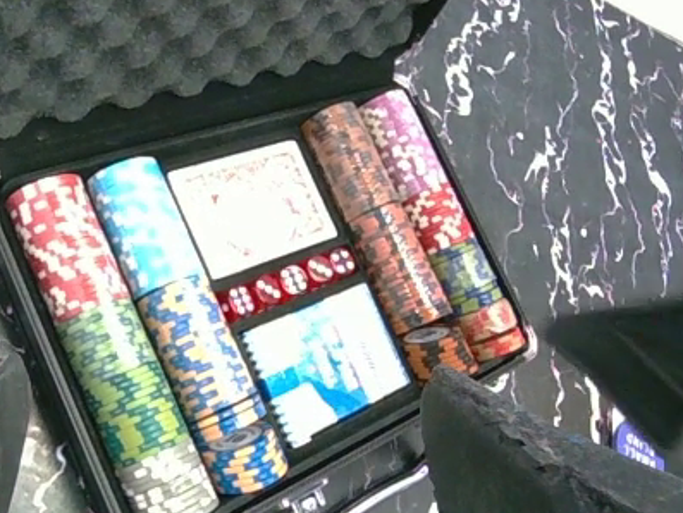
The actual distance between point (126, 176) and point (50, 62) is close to 2.6 inches.
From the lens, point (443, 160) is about 20.0 inches away.
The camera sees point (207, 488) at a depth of 13.4 inches.
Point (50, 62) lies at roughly 13.0 inches from the camera.
